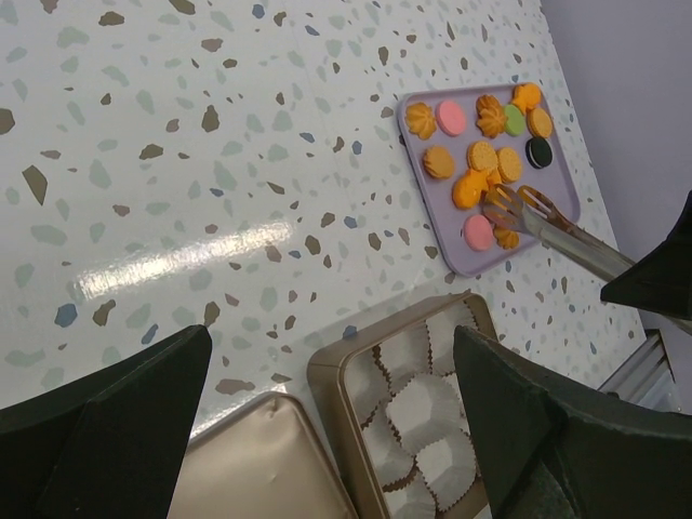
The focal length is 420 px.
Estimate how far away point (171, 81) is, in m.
0.340
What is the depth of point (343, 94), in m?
0.435
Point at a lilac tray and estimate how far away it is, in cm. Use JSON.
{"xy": [551, 181], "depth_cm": 62.2}
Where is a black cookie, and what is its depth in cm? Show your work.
Location: (539, 154)
Endpoints: (539, 137), (539, 168)
Span in pixels = 168 - 137 = 31 px
Physical span ~ 4.6 cm
Distance from the camera = focal length * physical span / span in pixels = 420 * 4.6 / 31 = 62.3 cm
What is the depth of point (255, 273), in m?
0.354
